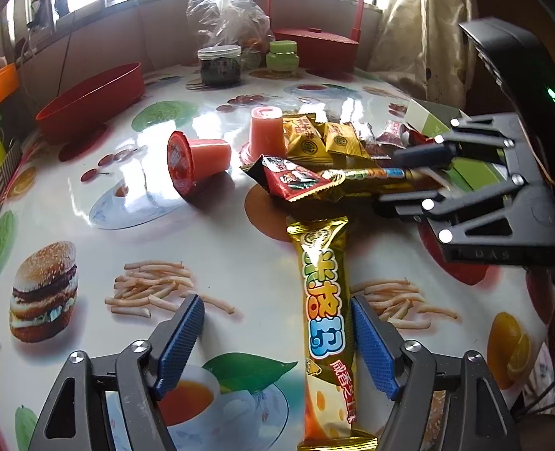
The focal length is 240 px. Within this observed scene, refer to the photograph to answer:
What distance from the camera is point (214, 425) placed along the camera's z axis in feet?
0.262

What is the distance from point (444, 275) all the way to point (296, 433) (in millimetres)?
141

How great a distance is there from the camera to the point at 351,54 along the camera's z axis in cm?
40.7

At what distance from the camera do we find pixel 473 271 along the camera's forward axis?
14.0 cm

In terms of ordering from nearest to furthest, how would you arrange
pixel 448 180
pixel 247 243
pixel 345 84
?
pixel 247 243 < pixel 448 180 < pixel 345 84

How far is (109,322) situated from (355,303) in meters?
0.139

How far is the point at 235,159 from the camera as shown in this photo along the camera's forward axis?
0.195 metres

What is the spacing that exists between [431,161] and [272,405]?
0.643ft

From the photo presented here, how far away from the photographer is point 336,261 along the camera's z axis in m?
0.115

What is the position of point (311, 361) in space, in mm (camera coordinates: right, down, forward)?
(16, 60, 92)

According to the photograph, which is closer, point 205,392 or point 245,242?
point 205,392

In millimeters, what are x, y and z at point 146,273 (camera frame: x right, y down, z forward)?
(-81, 29, 127)

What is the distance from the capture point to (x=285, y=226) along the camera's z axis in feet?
0.507

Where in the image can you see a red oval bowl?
(90, 98)

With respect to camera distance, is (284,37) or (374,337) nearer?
(374,337)

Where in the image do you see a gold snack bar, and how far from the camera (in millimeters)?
(324, 325), 97 millimeters

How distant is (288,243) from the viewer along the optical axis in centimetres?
14.7

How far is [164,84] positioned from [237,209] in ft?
1.169

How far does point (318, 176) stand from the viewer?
157 mm
